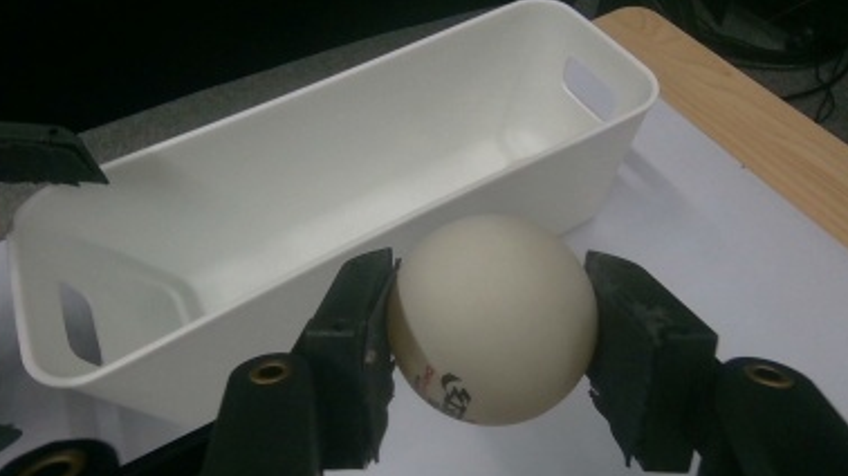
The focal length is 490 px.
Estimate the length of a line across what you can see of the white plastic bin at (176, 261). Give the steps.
Physical size ≈ 26.9 cm
Opposite edges: (22, 345), (656, 94)
Size in pixels = sqrt((656 - 22)^2 + (345 - 94)^2) = 682 px
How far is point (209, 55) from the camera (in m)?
1.150
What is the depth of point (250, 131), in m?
0.229
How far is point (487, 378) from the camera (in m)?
0.083
